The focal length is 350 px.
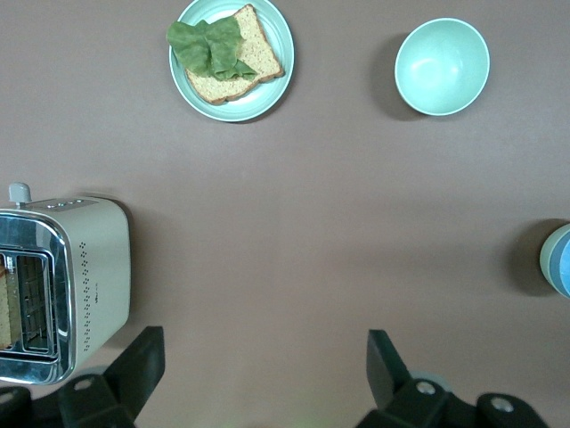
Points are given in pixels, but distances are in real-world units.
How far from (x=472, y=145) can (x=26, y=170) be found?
778 mm

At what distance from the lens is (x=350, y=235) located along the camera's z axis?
604mm

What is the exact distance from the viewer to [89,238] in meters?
0.50

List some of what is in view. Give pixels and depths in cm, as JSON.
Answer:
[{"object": "green bowl", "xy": [545, 260], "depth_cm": 54.7}]

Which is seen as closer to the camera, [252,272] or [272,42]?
[272,42]

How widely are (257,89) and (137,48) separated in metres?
0.21

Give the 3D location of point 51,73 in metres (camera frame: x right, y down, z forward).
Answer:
(-0.404, -0.246, 0.583)

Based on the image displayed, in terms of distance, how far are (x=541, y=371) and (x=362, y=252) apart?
399mm

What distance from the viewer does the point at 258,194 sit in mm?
601

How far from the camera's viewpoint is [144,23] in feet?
1.84

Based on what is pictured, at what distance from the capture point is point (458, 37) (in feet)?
1.67

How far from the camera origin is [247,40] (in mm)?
535

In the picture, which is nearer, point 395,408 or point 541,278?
point 395,408

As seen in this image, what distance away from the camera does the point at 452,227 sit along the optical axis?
59.2 cm

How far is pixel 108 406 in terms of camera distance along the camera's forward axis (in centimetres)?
9.0

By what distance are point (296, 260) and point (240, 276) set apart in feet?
0.35

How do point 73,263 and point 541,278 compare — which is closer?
point 73,263

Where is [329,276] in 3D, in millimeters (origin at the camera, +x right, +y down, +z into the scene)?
(75, 106, 619)
